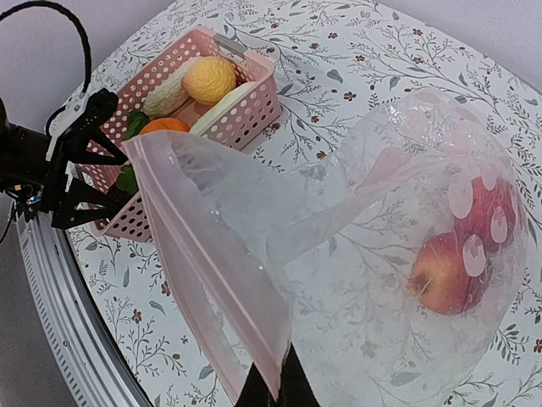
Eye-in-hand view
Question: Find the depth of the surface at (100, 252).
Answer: It's about 38.8 cm away.

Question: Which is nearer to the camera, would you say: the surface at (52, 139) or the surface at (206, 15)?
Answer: It's the surface at (52, 139).

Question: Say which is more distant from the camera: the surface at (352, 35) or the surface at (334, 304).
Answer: Probably the surface at (352, 35).

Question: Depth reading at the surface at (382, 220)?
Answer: I'd say 30.0 cm.

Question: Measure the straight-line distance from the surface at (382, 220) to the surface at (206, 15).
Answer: Roughly 57.0 cm.

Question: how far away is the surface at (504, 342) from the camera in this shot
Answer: Close to 21.3 cm.

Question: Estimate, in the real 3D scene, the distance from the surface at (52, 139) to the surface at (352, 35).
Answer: The distance is about 45.2 cm.

